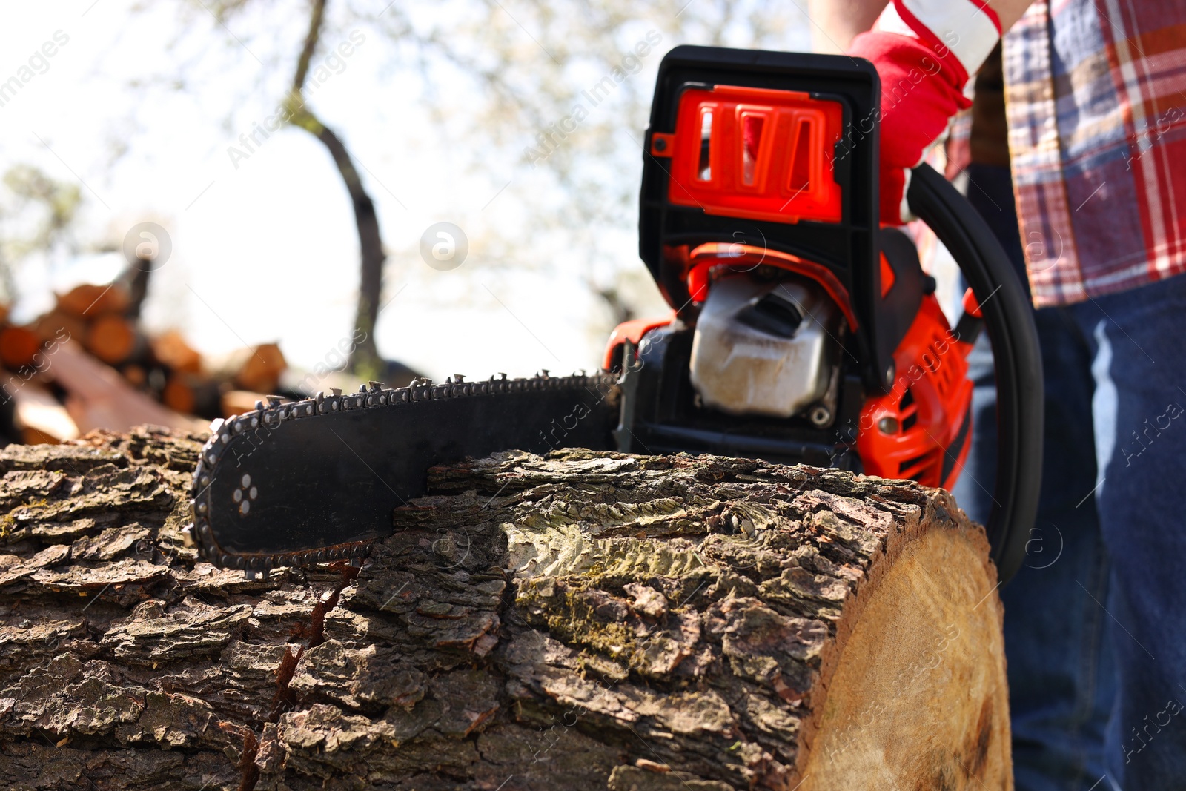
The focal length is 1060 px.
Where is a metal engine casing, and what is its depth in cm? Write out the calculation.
Location: (764, 346)
Edges: (691, 376), (839, 316)
Size in the image = sqrt((839 - 691)^2 + (376 - 316)^2) = 160 px
Real size: about 10.6 cm
Distance = focal length * real size / size in the image = 1060 * 10.6 / 160 = 70.2 cm
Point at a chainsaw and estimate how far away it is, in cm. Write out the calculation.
Location: (721, 349)
Edges: (193, 503), (994, 242)
Size in the image = sqrt((994 - 193)^2 + (503 - 242)^2) = 842 px
Real size: about 56.1 cm
Distance = focal length * real size / size in the image = 1060 * 56.1 / 842 = 70.6 cm
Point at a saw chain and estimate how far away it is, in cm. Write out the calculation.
Location: (370, 460)
Edges: (193, 514), (616, 382)
Size in the image = sqrt((616 - 193)^2 + (514 - 382)^2) = 443 px
Real size: about 25.3 cm
Distance = focal length * real size / size in the image = 1060 * 25.3 / 443 = 60.5 cm
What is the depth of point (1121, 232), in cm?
84.4
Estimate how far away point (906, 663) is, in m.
0.557
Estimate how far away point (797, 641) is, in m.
0.510
